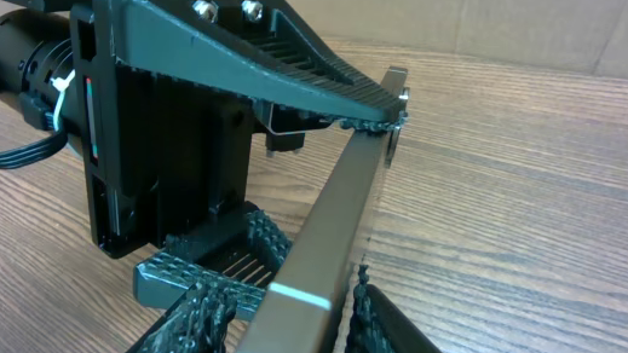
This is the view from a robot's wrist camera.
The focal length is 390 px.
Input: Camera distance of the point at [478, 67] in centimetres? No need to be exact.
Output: 47 centimetres.
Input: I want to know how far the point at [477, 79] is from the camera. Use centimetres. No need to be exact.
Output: 45 centimetres.
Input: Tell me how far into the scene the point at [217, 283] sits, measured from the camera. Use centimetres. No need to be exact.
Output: 15 centimetres.
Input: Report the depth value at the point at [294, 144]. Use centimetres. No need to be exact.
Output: 22 centimetres.
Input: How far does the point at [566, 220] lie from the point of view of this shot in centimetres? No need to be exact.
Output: 33 centimetres.
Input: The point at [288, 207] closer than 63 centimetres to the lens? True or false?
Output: True.
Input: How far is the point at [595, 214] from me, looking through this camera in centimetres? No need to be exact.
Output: 33 centimetres.
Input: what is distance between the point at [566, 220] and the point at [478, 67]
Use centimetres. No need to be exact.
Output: 22 centimetres.
